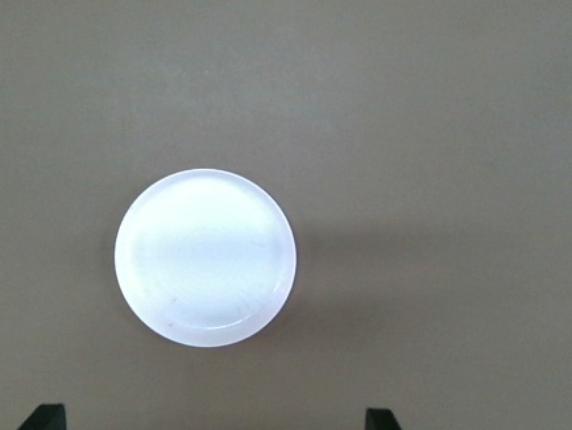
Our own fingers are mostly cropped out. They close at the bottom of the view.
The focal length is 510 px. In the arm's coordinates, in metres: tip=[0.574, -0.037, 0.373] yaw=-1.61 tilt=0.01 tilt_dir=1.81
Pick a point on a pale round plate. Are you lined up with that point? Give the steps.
Pale round plate: pixel (204, 242)
Spot straight below the gripper: (242, 248)
Offset right in the picture ≈ -0.039 m
Offset up in the picture ≈ 0.007 m
Picture right, in the arm's axes = (cos(yaw), sin(yaw)) = (cos(-1.61), sin(-1.61)) = (-0.039, -0.999)
Picture up, in the arm's axes = (-sin(yaw), cos(yaw)) = (0.999, -0.039)
Move = offset right · picture right + offset up · picture up = -0.039 · (-0.039, -0.999) + 0.007 · (0.999, -0.039) = (0.009, 0.039) m
New position = tip + move = (0.574, -0.037) + (0.009, 0.039) = (0.583, 0.002) m
Distance to move = √(0.009² + 0.039²) = 0.040 m
Lined up (within 0.02 m)? 0.040 ≥ 0.02, so no
